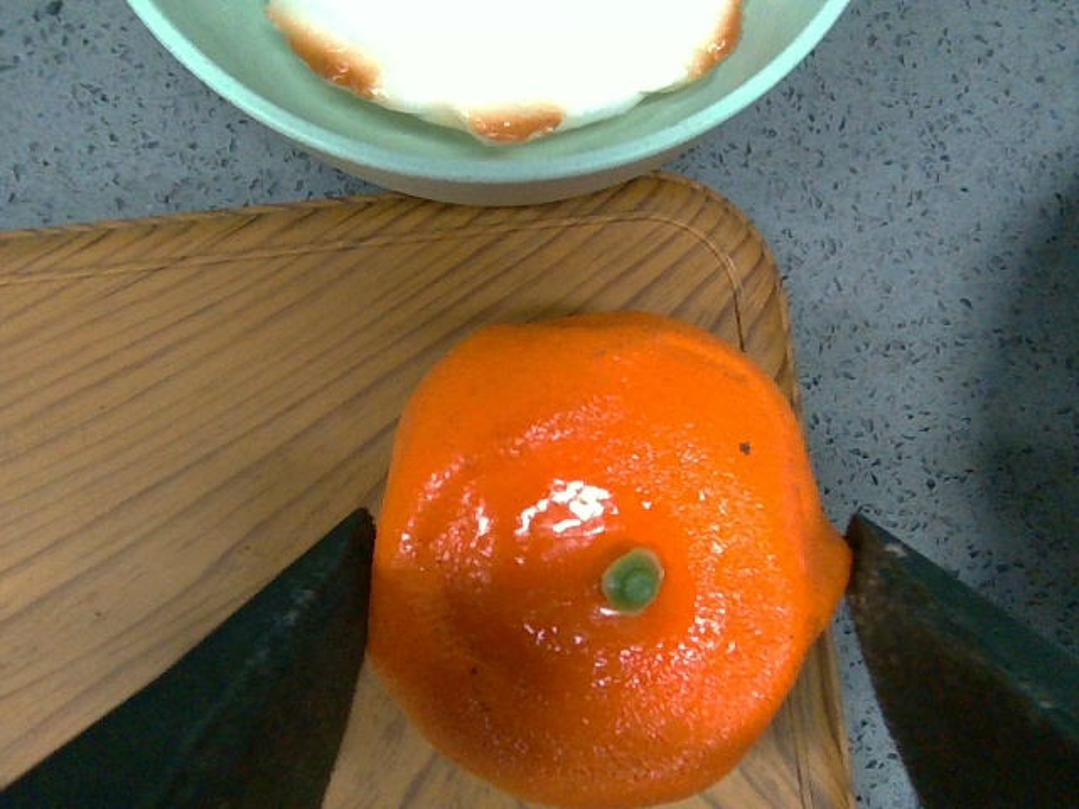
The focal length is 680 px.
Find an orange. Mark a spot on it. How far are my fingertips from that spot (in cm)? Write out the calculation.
Where the fingertips would meet: at (606, 536), depth ≈ 10.2 cm
Orange: at (607, 558), depth ≈ 8.1 cm
Ahead = object depth − fingertip depth = 8.1 − 10.2 = -2.1 cm
Right of the fingertips ≈ -0.2 cm
Down from the fingertips ≈ -0.1 cm
Straight-line distance = √(ahead² + right² + down²) = √((-2.1)² + (-0.2)² + (-0.1)²) = 2.1 cm
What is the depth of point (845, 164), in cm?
16.2
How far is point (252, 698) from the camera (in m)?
0.07
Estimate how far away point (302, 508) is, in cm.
13.7
